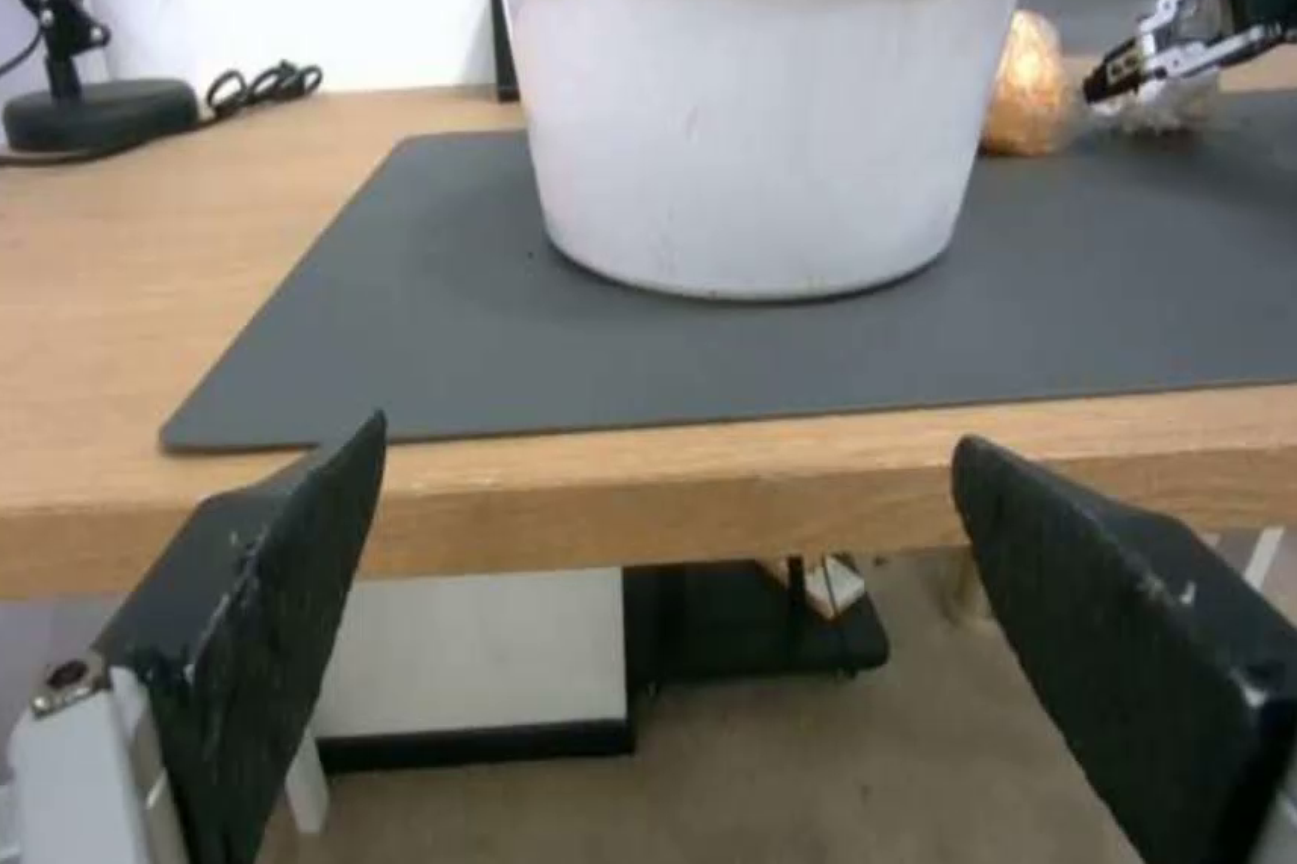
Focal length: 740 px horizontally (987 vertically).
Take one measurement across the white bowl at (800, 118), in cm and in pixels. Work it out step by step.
Physical size ≈ 18.5 cm
Edge pixels: (528, 128), (983, 112)
Apparent size = √((983 − 528)² + (128 − 112)²) = 455 px
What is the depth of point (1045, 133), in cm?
45.7
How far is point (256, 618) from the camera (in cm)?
8.9
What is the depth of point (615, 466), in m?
0.24
